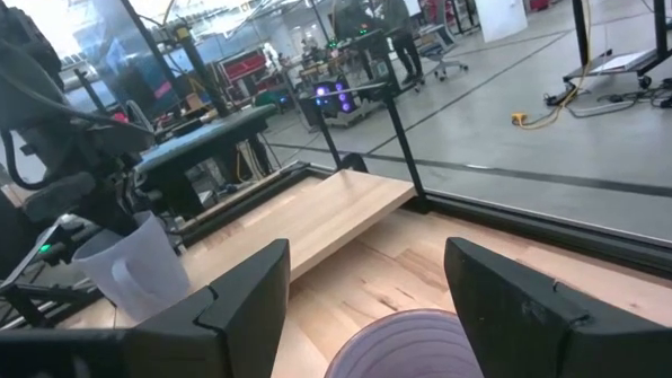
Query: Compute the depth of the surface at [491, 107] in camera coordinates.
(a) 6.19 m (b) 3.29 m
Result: b
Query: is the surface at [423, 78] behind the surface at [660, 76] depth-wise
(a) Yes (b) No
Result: a
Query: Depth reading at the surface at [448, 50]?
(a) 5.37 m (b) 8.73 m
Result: a
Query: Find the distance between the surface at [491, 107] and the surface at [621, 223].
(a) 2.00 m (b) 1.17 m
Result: a
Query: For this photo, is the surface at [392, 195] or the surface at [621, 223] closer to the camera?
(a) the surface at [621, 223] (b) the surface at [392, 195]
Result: b
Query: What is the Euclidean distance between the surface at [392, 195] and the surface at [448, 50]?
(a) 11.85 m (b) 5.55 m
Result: b
